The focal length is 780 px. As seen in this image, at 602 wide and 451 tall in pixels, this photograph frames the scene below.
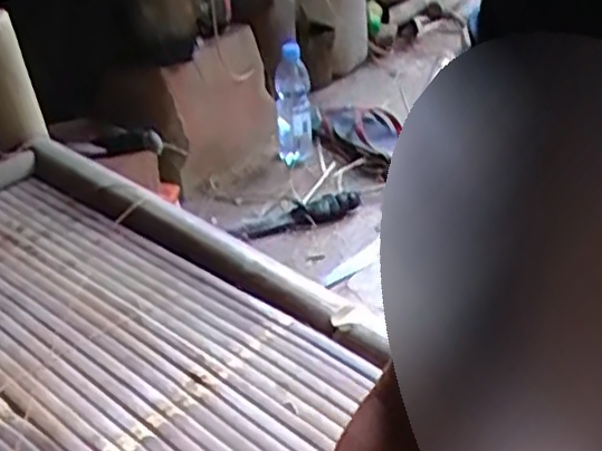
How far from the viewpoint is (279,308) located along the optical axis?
74.7 centimetres

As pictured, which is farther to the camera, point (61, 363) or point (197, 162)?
point (197, 162)

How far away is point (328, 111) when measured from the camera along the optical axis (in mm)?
1633

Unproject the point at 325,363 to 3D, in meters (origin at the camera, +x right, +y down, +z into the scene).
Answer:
(0.021, 0.120, 0.678)

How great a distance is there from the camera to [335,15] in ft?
6.028

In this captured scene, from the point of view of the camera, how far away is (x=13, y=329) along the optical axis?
0.728 m

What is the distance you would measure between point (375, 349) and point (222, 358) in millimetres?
136

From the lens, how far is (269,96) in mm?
1674

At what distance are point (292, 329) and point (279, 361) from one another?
0.127 ft

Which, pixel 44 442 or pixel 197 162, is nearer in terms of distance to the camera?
pixel 44 442

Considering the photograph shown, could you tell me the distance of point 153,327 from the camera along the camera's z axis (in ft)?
2.403

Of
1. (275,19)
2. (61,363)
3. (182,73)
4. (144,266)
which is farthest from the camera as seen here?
(275,19)

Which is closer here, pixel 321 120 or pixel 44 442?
pixel 44 442

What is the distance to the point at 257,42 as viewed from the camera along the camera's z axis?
166.4cm

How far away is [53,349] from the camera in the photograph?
718mm

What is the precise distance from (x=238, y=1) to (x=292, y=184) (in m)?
0.423

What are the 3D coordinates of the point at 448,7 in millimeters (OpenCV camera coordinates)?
(420, -622, 2209)

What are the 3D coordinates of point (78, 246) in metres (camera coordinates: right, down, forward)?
(-0.239, 0.022, 0.846)

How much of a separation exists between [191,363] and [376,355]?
16.3 centimetres

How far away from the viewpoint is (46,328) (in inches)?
28.92

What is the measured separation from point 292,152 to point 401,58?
517mm

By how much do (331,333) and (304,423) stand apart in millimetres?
117

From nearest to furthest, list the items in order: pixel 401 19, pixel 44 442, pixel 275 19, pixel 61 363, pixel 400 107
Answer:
pixel 44 442, pixel 61 363, pixel 275 19, pixel 400 107, pixel 401 19
